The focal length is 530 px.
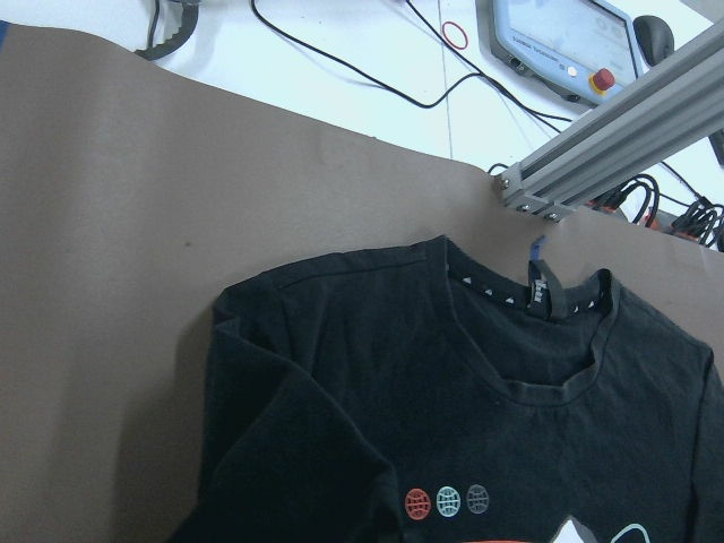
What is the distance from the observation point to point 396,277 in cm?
36.3

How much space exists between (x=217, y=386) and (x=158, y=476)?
1.99 inches

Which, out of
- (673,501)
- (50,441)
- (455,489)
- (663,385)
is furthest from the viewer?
(663,385)

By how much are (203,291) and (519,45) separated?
58.3 centimetres

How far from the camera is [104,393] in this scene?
25.8cm

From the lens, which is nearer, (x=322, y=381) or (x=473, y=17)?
(x=322, y=381)

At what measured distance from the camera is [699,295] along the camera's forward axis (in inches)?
21.75

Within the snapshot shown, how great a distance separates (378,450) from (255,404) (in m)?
0.087

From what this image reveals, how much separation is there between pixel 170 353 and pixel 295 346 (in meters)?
0.068

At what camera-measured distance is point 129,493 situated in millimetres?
248

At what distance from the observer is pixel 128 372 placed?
0.873 ft

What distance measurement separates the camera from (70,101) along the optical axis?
29.9 cm

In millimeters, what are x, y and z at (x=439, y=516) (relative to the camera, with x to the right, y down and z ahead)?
(46, 146, 317)

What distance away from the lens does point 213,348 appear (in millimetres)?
279

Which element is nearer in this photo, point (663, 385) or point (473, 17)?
point (663, 385)

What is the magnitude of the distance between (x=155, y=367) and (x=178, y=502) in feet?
0.223

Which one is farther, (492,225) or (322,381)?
(492,225)

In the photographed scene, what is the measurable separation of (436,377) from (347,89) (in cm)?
34.3

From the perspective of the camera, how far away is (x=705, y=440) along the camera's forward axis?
0.462m

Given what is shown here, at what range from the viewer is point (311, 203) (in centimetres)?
35.6

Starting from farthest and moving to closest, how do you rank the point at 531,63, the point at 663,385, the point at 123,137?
the point at 531,63 > the point at 663,385 > the point at 123,137

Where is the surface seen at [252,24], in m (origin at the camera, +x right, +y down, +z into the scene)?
(-0.110, -0.251, 0.526)

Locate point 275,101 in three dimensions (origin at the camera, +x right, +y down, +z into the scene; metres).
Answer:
(-0.084, -0.167, 0.506)
